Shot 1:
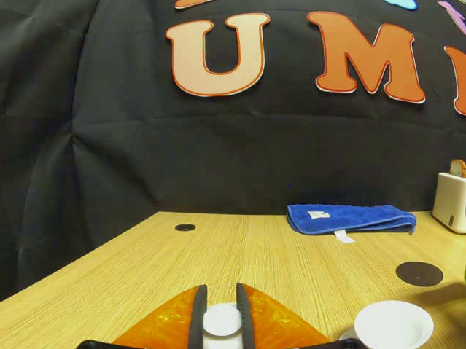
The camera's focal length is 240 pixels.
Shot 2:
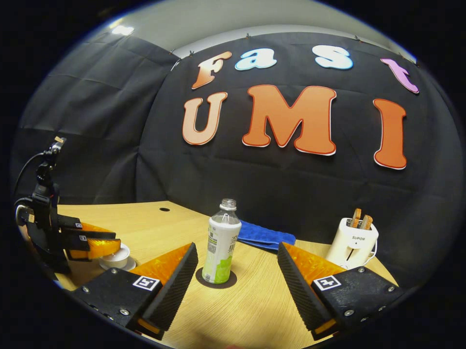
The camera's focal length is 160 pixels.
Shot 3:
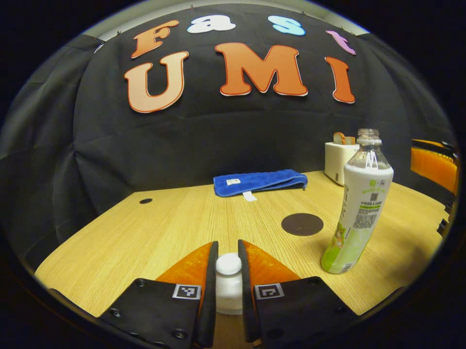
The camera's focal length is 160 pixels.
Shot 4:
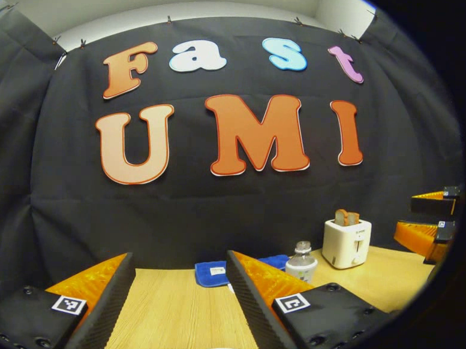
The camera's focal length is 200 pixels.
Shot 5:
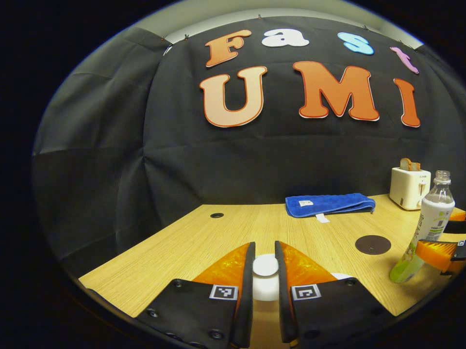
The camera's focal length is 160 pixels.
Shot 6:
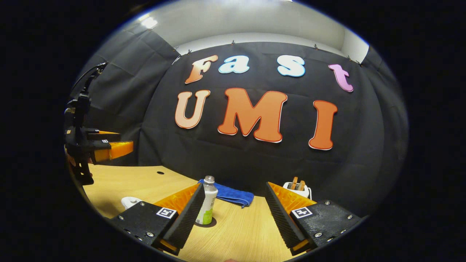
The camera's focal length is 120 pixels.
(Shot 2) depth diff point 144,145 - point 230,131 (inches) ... 8.0
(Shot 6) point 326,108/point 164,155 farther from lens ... point 164,155
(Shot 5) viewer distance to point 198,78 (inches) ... 25.5
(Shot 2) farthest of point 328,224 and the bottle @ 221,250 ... point 328,224
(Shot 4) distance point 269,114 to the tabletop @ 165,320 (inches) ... 31.5
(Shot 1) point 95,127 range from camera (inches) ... 24.8
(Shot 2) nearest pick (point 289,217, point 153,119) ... point 289,217
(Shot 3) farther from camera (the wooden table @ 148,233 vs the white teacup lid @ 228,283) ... wooden table
